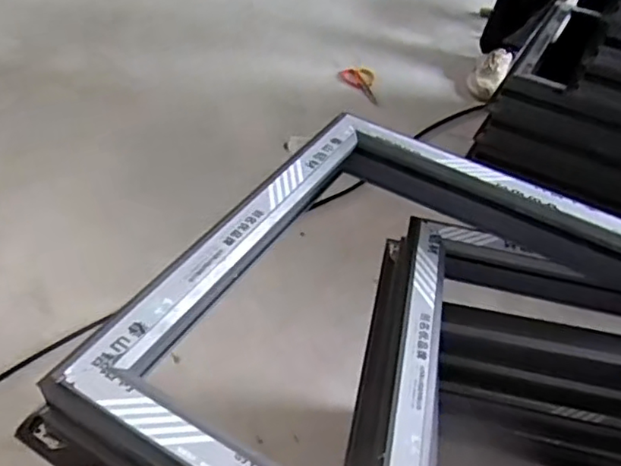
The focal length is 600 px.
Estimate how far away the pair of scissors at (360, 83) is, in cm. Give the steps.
Edge pixels: (337, 73), (377, 102)
Physical size parallel to the image plane ≈ 14.7 cm
Size in the image = √((377 − 337)² + (102 − 73)²) = 49 px
Distance = focal length × physical size ÷ size in the image = 600 × 14.7 ÷ 49 = 180.0 cm
